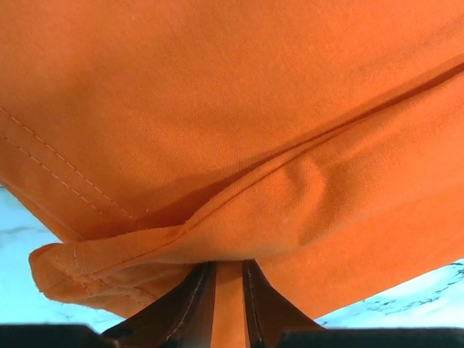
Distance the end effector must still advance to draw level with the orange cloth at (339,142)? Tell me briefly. 1.6 centimeters along the approach axis.
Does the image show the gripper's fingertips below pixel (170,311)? No.
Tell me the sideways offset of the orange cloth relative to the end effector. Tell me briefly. Looks like 3.9 centimeters to the right.
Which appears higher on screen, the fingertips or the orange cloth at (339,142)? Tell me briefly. In the 2D image, the orange cloth at (339,142) appears higher than the fingertips.
